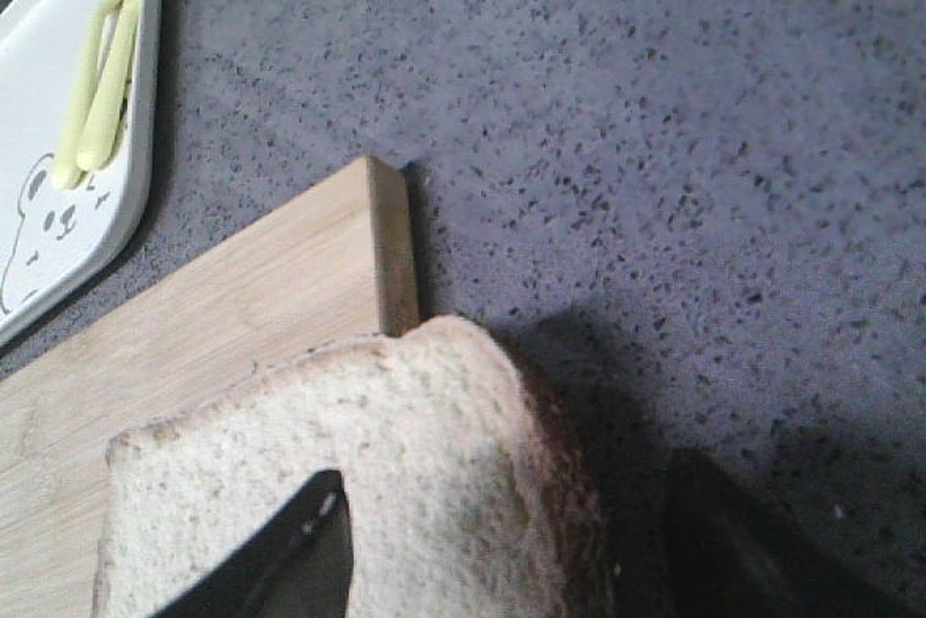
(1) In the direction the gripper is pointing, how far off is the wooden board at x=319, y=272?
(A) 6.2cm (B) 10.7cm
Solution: (B)
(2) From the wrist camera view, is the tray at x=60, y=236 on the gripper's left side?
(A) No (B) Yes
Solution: (B)
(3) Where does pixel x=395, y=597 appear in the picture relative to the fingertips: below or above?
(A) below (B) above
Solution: (A)
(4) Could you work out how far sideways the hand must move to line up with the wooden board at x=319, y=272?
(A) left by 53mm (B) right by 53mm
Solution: (A)
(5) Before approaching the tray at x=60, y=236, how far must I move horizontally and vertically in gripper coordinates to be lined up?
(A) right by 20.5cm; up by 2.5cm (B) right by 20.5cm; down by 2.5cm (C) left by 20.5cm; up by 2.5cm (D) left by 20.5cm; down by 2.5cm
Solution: (D)
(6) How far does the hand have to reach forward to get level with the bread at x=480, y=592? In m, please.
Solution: 0.010m
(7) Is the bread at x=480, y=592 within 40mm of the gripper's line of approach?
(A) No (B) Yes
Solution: (B)
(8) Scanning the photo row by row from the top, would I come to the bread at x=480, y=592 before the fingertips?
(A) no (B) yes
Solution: (A)
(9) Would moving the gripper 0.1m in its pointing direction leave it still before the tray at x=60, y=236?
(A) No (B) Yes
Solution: (B)
